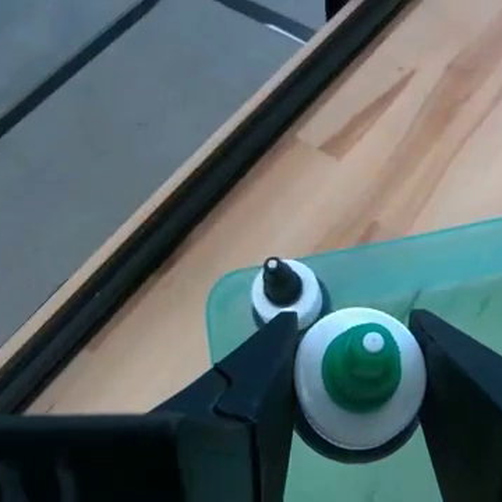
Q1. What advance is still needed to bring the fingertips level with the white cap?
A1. Approx. 6.5 cm

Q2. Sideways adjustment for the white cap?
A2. 1.3 cm to the left

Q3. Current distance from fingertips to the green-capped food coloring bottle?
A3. Approx. 2.8 cm

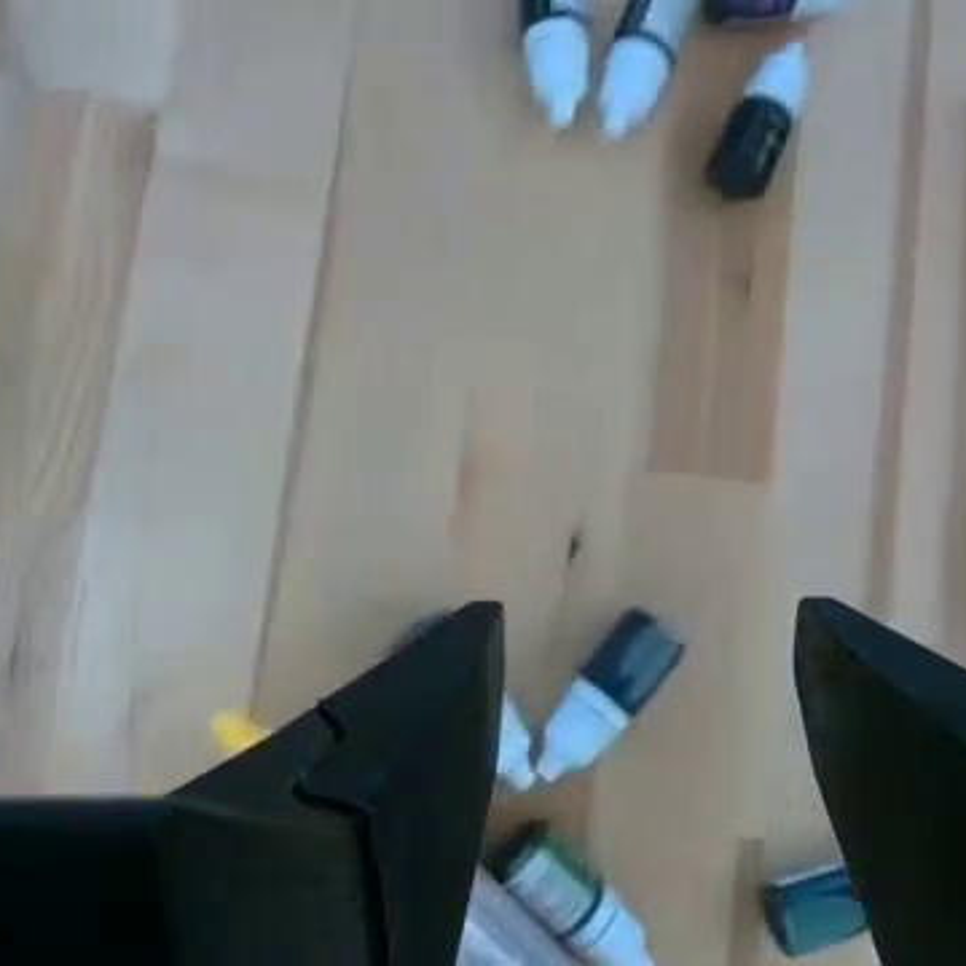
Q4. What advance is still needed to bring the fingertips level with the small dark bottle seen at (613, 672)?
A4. Approx. 9.6 cm

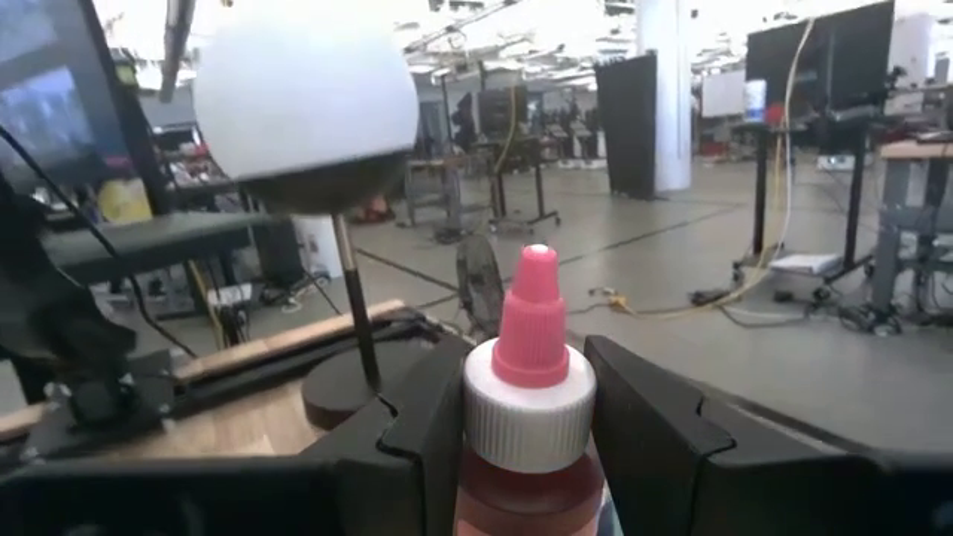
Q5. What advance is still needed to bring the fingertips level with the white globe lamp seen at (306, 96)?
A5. Approx. 31.0 cm

